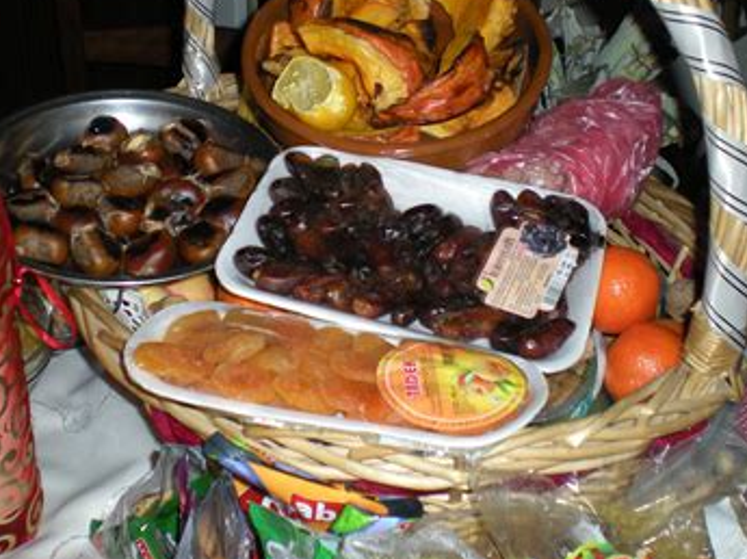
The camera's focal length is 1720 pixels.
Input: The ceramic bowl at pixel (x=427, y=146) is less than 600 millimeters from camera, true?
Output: no
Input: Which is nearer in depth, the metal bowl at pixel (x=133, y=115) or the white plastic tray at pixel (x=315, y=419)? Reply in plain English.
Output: Should be the white plastic tray.
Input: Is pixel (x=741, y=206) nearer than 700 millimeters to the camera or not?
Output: no
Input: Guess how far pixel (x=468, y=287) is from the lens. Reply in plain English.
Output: It's roughly 1084 millimeters from the lens.
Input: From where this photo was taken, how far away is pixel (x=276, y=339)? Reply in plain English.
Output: The depth is 1048 millimeters.
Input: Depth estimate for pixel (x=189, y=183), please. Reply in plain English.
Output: Approximately 1166 millimeters.
